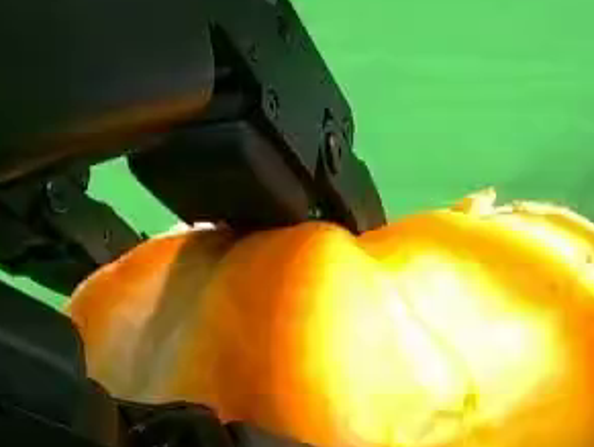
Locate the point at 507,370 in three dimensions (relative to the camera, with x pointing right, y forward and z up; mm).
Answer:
(30, 115, -21)

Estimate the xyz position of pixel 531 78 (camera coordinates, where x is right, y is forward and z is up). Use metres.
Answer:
(0.086, 0.315, 0.053)

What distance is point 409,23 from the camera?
1.312 feet

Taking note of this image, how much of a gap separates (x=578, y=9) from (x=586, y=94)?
11.6 centimetres

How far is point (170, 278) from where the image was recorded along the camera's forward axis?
12.4cm

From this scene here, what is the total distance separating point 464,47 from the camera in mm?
358

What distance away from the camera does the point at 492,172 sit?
9.65 inches

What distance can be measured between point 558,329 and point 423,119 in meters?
0.176

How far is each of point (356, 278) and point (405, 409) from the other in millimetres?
21

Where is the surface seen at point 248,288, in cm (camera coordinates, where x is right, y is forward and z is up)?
(-0.7, 11.4, -0.9)

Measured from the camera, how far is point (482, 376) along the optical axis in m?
0.113

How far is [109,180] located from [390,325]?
175mm

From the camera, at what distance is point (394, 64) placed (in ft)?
1.141

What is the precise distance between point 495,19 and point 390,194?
0.607 ft

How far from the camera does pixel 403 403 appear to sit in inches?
4.10

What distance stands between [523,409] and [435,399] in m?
0.016

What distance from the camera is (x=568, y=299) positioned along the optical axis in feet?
0.400

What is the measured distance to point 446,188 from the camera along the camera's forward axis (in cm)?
23.8
